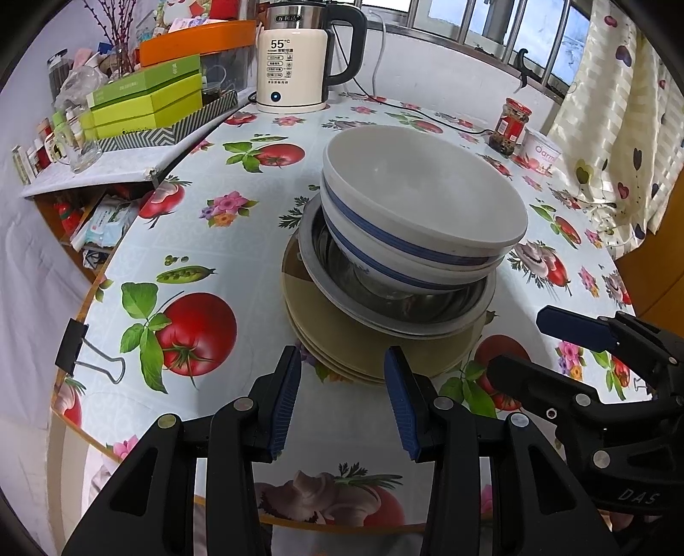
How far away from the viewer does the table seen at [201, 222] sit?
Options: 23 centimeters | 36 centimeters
23 centimeters

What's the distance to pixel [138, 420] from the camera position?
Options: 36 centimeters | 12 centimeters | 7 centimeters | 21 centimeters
12 centimeters

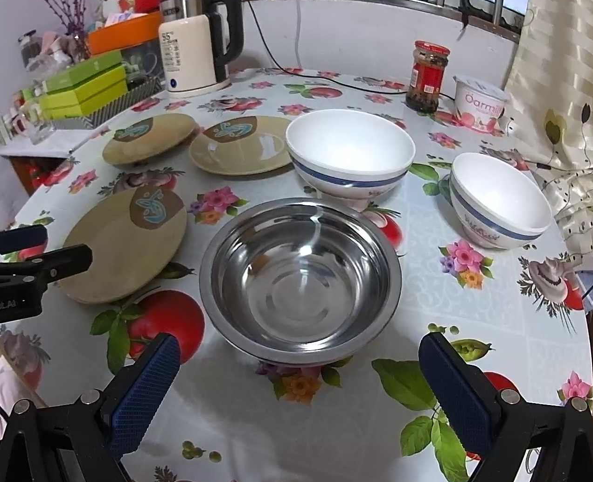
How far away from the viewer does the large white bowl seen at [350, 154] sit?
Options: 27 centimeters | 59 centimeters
27 centimeters

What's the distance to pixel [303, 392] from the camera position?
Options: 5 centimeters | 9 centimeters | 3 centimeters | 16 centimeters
16 centimeters

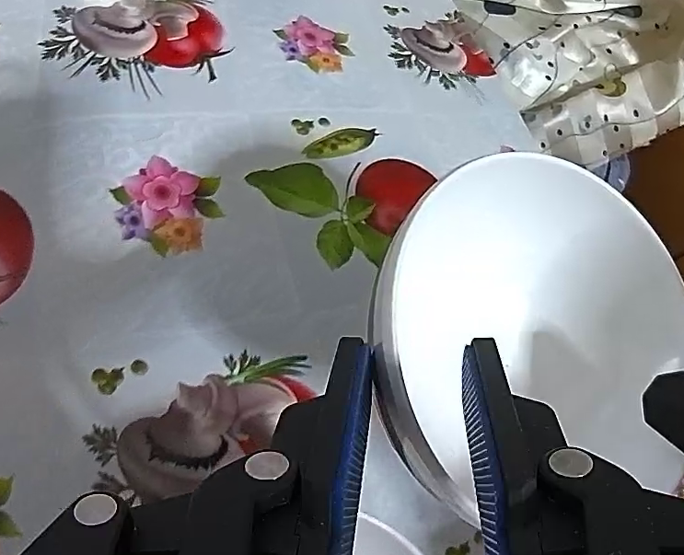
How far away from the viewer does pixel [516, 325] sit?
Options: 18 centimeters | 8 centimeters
18 centimeters

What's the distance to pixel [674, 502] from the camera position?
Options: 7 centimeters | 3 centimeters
7 centimeters

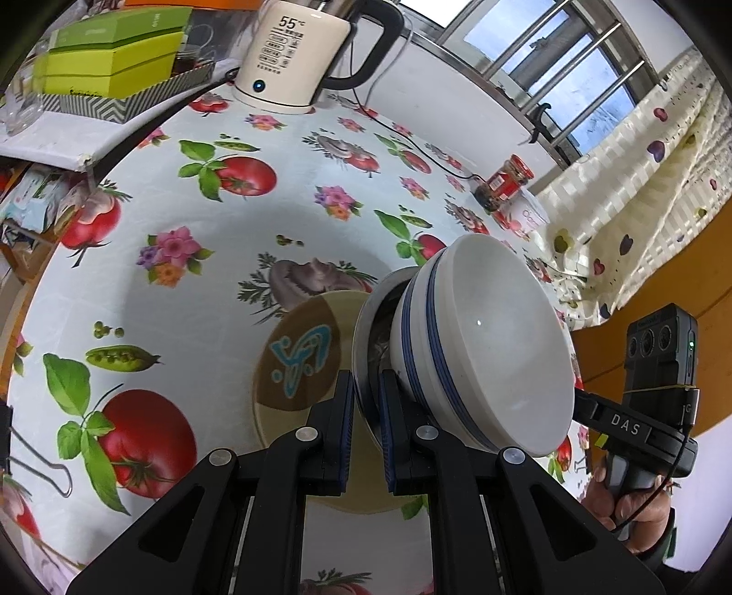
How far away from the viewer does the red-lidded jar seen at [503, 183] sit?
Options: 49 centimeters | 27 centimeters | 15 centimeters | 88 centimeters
49 centimeters

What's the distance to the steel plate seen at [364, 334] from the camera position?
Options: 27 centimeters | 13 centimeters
13 centimeters

